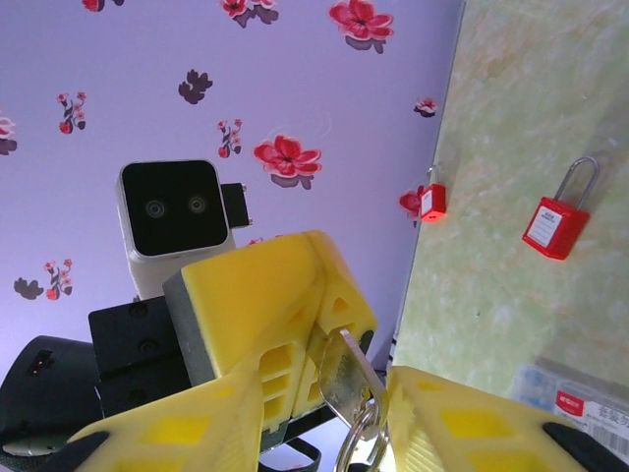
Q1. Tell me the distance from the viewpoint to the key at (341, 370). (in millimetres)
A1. 97 mm.

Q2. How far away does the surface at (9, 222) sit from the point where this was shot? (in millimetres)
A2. 591 mm.

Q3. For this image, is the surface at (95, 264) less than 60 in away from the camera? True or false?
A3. True.

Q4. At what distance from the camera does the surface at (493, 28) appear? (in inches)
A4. 20.2 in.

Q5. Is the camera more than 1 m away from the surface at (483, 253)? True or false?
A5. False.

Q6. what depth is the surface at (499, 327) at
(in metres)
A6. 0.397 m.

